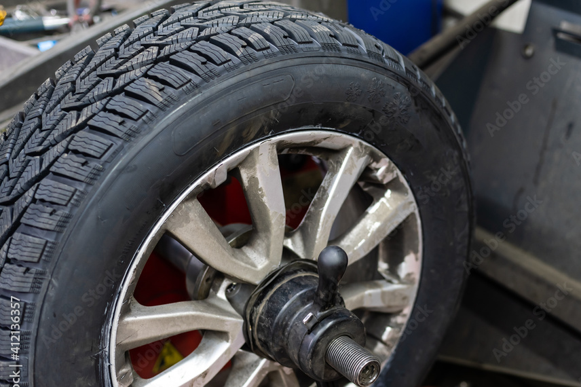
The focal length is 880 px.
width (the threaded rod near [353, 361])	4.0 cm.
the wheel spoke near [264, 206] width across	4.4 cm.
physical length of the wheel spoke near [264, 206]	15.4 cm.
camera depth of the black knob near [330, 275]	99.5 cm.
viewer distance to the threaded rod near [353, 361]	101.2 cm.
